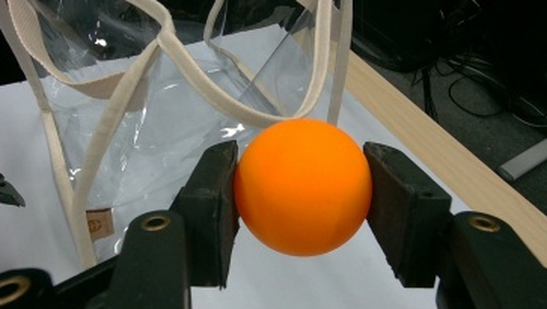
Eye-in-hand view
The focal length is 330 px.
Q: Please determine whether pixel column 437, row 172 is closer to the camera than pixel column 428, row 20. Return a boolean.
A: true
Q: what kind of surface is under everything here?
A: it's a white surface with a light wood edge, like a table or desk.
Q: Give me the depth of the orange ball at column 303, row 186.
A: 7.8 cm
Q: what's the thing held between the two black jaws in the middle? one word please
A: ball
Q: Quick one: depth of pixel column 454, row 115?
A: 142.6 cm
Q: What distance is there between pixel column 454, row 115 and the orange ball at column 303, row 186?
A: 157.0 cm
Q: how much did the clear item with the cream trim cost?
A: i can't tell its price from the photo.
